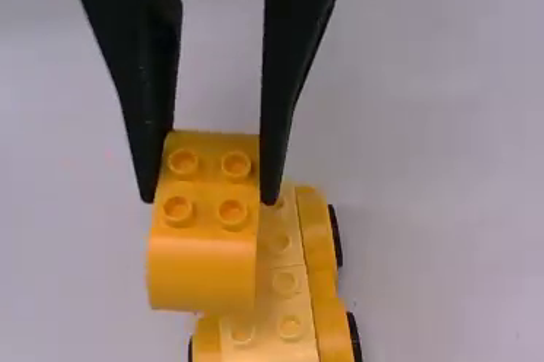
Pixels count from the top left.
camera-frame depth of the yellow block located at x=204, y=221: 16.7 cm
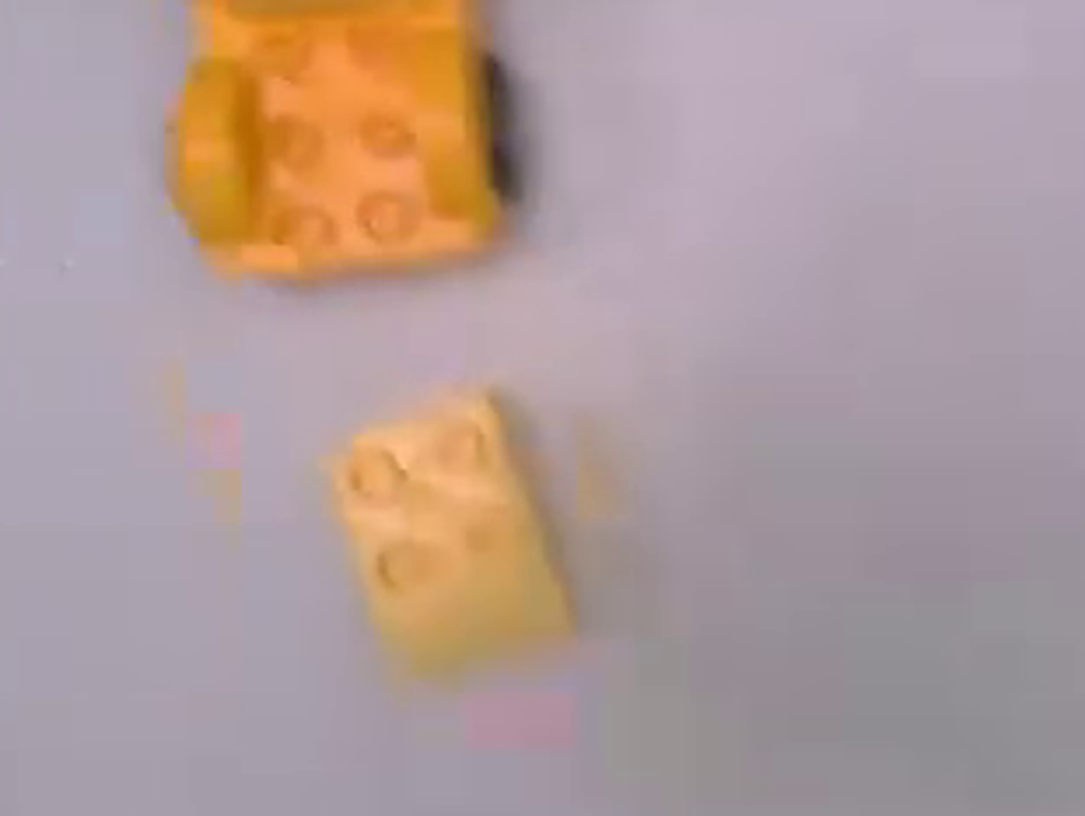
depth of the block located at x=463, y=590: 23.9 cm
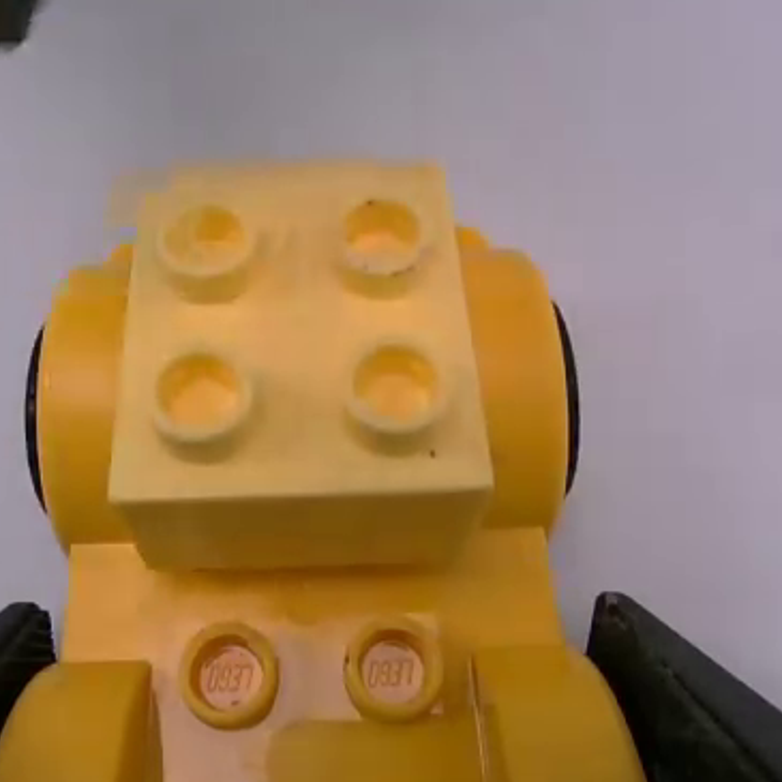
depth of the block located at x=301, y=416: 7.4 cm
